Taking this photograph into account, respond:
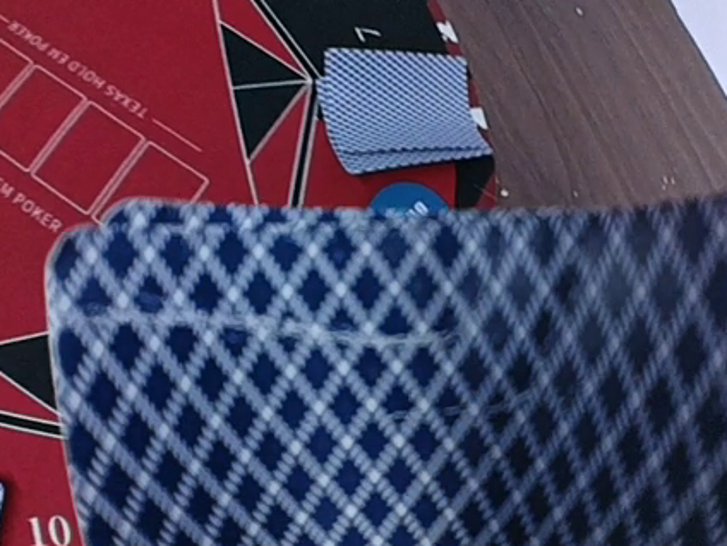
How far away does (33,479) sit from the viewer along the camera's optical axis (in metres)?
0.211

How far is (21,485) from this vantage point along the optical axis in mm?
208

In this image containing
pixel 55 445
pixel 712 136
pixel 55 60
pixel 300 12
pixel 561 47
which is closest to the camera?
pixel 55 445

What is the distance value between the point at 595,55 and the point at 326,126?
0.220m

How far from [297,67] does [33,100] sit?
136mm

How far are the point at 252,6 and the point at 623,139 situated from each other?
0.256m

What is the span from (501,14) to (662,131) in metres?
0.150

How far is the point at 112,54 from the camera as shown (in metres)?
0.259

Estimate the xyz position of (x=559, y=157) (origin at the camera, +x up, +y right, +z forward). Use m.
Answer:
(0.072, 0.121, 0.342)

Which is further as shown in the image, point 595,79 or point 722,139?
point 722,139

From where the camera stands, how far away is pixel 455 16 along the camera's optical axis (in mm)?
338

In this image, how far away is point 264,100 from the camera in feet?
0.923

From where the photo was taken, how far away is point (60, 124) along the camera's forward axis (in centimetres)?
24.5

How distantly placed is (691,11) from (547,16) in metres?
0.180

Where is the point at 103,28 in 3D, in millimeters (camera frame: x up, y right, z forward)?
(123, -134, 260)

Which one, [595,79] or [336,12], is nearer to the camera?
[336,12]

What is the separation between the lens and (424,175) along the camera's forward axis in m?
0.299

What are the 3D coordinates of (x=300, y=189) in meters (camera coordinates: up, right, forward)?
(0.040, -0.030, 0.278)

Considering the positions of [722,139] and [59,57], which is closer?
[59,57]

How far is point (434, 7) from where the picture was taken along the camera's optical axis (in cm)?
33.1

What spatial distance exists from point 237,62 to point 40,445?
20.4cm

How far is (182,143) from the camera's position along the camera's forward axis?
26.3 cm

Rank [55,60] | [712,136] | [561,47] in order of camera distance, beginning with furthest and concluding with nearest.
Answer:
[712,136] > [561,47] > [55,60]
